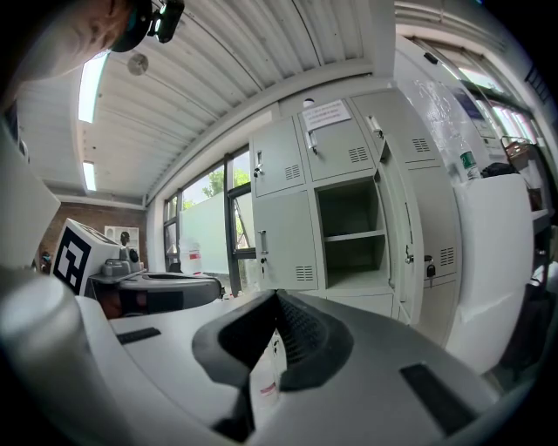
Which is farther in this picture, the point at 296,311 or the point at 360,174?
the point at 360,174

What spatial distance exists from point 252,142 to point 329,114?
44.9 centimetres

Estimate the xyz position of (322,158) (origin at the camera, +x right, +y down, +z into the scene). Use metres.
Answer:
(0.184, -0.283, 0.520)

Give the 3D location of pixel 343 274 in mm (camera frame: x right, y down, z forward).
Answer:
(330, 267, 619)

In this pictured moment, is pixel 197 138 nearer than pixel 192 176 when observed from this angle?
Yes

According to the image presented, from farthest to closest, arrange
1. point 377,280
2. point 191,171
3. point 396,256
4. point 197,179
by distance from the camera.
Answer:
1. point 197,179
2. point 191,171
3. point 377,280
4. point 396,256

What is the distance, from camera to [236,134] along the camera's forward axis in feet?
4.871

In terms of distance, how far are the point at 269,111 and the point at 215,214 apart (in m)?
1.552

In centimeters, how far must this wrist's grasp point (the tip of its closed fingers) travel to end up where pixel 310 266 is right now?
43.8

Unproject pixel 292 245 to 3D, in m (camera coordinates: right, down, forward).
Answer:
(0.054, 0.091, 0.542)

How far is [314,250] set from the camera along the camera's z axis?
507mm

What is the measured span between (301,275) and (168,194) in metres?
3.584

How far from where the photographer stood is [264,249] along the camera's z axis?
584 millimetres

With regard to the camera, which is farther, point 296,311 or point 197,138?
point 197,138

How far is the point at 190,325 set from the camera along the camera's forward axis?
1.83 inches

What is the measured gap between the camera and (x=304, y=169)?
1.811ft

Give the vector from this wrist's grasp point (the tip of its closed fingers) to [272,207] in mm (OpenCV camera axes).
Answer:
(-25, -124, 485)

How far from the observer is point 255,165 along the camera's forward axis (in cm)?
67.4

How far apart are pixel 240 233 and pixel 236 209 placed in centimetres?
34.6

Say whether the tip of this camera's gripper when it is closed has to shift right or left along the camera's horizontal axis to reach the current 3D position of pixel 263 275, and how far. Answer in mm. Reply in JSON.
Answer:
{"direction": "left", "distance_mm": 65}

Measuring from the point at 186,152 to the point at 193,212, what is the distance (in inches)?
41.75

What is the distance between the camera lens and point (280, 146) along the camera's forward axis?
0.616 metres

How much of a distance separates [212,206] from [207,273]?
3.469ft

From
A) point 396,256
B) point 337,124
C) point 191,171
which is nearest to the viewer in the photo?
point 396,256

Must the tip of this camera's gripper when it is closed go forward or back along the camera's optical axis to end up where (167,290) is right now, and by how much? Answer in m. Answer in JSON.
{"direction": "back", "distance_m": 0.018}

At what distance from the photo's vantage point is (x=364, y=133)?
441 millimetres

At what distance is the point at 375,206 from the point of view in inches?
21.45
